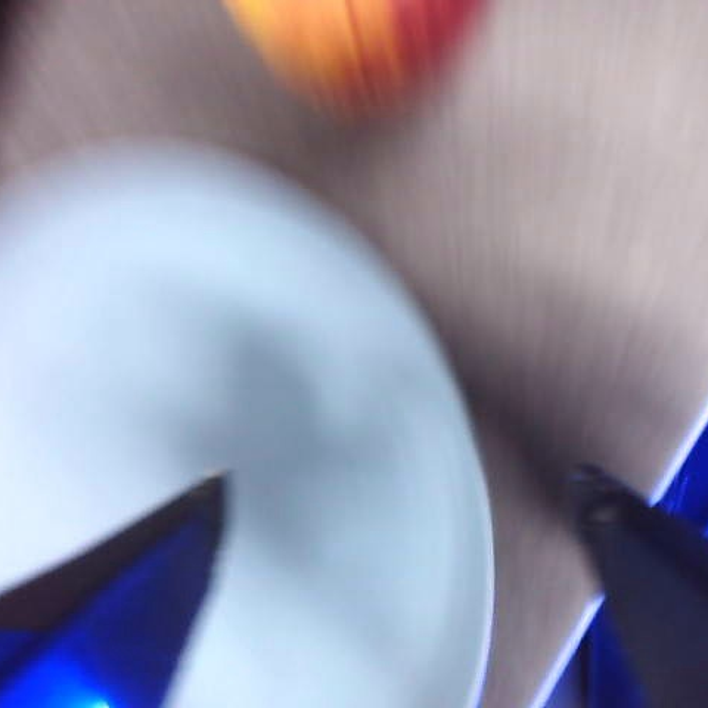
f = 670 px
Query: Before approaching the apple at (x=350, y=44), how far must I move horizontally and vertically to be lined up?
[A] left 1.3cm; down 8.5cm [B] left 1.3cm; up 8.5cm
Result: [B] left 1.3cm; up 8.5cm
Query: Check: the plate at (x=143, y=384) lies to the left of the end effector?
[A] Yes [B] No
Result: [A] Yes
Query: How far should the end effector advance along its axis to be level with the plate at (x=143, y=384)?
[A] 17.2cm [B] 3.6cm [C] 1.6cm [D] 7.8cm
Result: [D] 7.8cm
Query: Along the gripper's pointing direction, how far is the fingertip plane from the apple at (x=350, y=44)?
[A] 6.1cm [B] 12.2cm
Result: [A] 6.1cm
